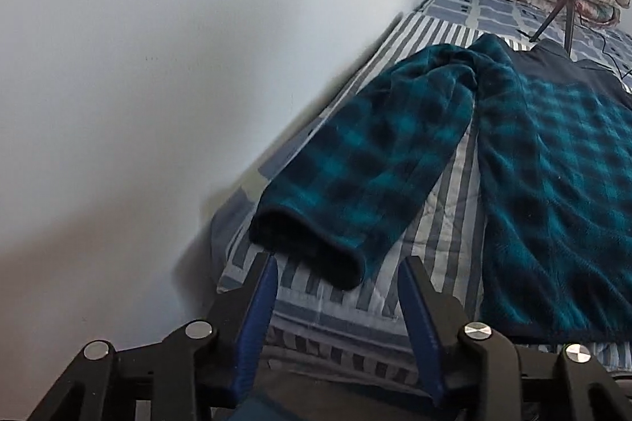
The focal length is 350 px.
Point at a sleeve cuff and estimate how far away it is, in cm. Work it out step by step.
Pixel: (310, 248)
Edges: (253, 217), (362, 276)
Size in the image = √((362 - 253)² + (276 - 217)²) = 124 px
Physical size ≈ 10.5 cm
Depth = focal length · physical size / size in the image = 350 · 10.5 / 124 = 29.6 cm
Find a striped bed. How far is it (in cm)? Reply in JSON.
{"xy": [333, 317], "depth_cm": 25.0}
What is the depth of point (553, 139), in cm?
42.7
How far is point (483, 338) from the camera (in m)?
0.071
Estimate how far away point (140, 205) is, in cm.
23.7
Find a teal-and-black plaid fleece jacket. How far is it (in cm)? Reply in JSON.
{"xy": [590, 180], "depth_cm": 36.9}
